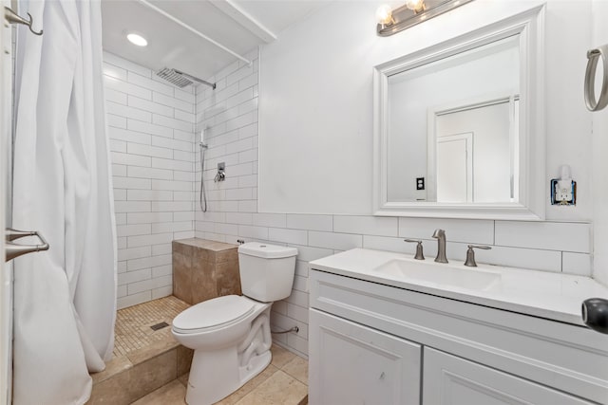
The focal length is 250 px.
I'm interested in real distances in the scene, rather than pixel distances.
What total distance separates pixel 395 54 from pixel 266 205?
128cm

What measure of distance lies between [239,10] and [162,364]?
228 cm

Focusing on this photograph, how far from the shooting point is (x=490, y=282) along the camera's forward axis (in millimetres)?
988

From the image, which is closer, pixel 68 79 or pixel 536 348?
pixel 536 348

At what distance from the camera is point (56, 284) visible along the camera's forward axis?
1.12 metres

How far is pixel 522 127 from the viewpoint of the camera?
1033 mm

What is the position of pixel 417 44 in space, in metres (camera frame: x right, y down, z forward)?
(0.58, -0.81, 1.28)

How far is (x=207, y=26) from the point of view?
6.01 ft

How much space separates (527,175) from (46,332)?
211cm

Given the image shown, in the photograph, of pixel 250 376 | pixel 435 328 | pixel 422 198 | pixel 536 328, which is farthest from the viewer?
pixel 250 376

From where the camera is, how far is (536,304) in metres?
0.68

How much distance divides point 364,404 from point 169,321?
1589mm

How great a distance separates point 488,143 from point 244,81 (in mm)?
1858

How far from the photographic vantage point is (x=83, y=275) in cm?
130

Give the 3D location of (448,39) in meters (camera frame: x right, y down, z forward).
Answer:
(0.67, -0.76, 1.17)

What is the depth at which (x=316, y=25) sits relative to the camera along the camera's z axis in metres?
1.67

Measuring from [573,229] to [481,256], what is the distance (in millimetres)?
315

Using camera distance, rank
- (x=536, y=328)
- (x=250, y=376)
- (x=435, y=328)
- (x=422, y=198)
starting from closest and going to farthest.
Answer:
(x=536, y=328) → (x=435, y=328) → (x=422, y=198) → (x=250, y=376)

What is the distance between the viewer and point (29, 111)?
1090mm

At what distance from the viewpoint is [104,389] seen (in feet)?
4.24

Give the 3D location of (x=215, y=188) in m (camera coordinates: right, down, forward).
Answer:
(-0.86, -0.14, 2.44)

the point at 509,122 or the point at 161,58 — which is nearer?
the point at 509,122

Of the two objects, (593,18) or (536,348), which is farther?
(593,18)
